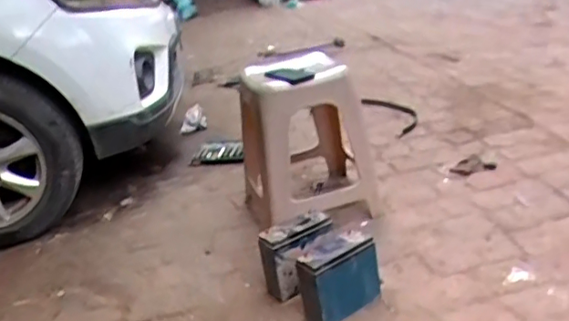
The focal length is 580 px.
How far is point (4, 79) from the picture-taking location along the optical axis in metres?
1.690

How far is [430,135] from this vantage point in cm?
221.7

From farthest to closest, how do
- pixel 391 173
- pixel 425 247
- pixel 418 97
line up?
pixel 418 97
pixel 391 173
pixel 425 247

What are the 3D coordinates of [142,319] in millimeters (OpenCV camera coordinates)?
(-348, 391, 1418)

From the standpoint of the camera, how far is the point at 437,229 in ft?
5.245

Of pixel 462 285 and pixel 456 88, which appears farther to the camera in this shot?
pixel 456 88

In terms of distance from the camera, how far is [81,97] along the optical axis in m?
1.814

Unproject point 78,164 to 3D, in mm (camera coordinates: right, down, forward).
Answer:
(-681, 14, 1914)

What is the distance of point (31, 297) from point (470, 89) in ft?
6.630

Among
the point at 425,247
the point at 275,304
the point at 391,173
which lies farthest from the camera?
the point at 391,173

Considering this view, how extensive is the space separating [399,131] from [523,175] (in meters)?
0.577

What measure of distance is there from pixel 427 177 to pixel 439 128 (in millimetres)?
410

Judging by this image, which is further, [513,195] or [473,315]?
[513,195]

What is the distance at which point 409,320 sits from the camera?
1.277 m

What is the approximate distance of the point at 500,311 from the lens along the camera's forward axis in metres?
1.282

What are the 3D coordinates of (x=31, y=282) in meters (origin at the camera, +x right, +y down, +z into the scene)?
(-0.706, 0.340, 1.613)

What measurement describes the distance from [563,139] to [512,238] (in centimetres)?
68.0

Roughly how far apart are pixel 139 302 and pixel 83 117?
68.7cm

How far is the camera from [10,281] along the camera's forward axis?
162.1 centimetres

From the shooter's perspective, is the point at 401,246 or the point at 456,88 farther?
the point at 456,88

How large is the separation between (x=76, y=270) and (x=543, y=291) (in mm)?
1217

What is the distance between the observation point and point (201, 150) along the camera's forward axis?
233.4cm

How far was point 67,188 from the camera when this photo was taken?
6.213ft
